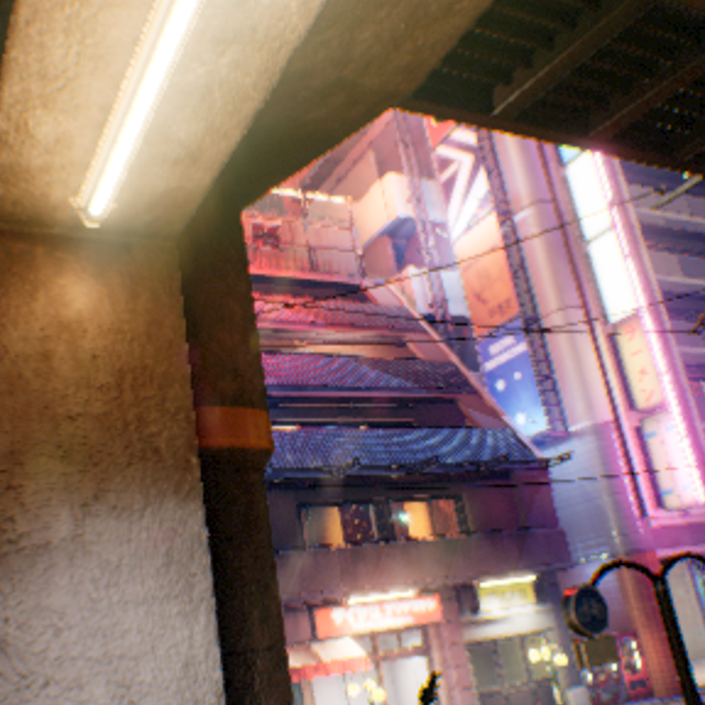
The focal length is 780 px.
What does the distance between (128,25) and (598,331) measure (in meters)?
27.3

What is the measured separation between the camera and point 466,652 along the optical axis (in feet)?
71.8

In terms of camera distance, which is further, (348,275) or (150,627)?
(348,275)

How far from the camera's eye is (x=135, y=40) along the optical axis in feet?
13.8

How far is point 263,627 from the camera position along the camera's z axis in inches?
229

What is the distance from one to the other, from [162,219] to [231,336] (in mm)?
1185

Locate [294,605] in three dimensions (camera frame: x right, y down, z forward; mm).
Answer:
(-1527, 6546, 19875)

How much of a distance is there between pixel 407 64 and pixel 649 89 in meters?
6.24

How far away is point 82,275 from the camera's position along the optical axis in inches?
225

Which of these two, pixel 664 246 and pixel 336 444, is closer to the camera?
pixel 336 444

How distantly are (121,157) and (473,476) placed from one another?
2067 cm

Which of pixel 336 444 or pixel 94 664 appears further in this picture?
pixel 336 444

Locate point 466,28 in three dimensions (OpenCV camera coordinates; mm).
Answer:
(757, -2204, 5505)

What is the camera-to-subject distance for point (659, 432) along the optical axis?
27.8 metres

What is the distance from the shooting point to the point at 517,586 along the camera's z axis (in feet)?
77.6

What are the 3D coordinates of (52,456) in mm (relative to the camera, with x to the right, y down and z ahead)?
(-2022, 703, 5103)

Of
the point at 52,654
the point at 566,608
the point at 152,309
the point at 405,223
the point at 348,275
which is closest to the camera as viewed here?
the point at 52,654

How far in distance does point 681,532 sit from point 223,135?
27.2m

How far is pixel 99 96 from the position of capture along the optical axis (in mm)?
4537

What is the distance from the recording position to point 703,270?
34.7m

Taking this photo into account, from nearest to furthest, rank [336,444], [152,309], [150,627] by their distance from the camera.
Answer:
1. [150,627]
2. [152,309]
3. [336,444]

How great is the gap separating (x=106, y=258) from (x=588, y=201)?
2781cm

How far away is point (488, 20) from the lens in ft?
30.5
